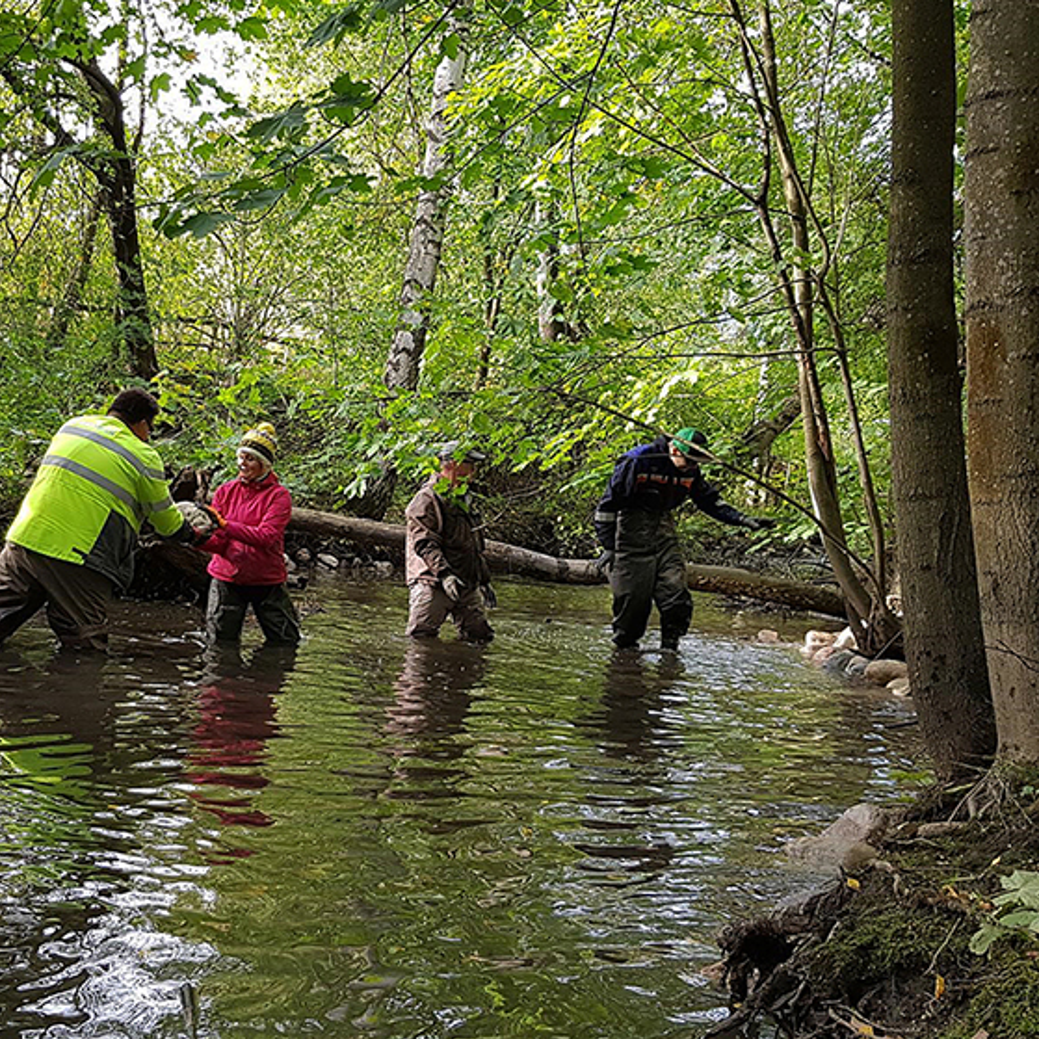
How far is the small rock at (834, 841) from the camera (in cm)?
412.9
